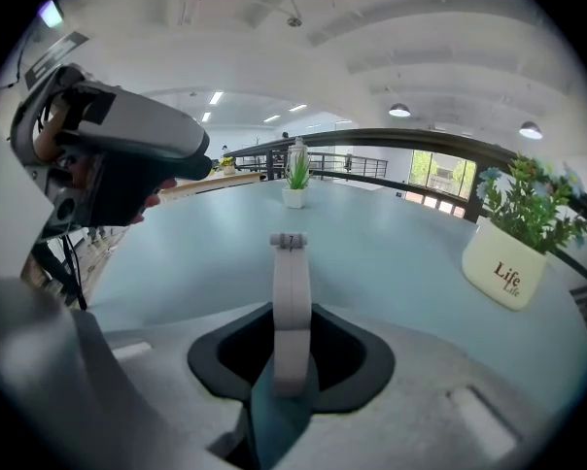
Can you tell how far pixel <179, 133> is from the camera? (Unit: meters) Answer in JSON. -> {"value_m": 0.060}
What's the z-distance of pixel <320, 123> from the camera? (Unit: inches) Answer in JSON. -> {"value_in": 171.3}
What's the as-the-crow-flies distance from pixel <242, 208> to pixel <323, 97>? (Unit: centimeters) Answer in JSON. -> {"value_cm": 410.6}
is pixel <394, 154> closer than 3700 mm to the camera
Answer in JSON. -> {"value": false}
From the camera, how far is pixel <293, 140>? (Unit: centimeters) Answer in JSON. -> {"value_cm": 87.1}
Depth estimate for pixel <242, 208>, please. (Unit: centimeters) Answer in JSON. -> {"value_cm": 36.0}
